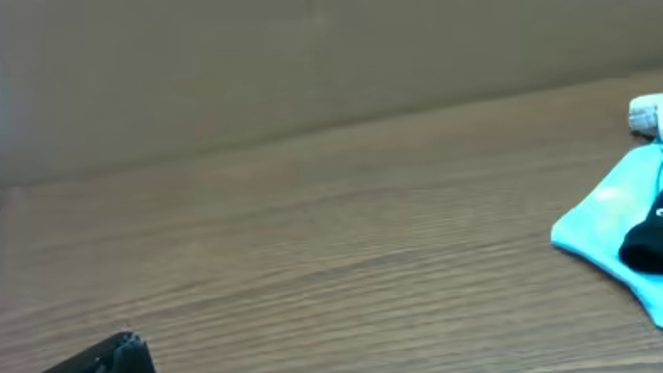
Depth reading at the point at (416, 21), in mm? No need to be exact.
567 mm
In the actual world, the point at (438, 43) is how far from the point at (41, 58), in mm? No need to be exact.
441 mm
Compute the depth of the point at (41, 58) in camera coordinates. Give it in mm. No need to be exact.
652 mm
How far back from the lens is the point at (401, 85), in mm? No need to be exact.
612 mm
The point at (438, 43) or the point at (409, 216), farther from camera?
The point at (438, 43)
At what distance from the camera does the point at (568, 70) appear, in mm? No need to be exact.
573 mm
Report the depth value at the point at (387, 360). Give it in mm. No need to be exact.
327 mm
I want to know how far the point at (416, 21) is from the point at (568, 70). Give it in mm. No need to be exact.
178 mm
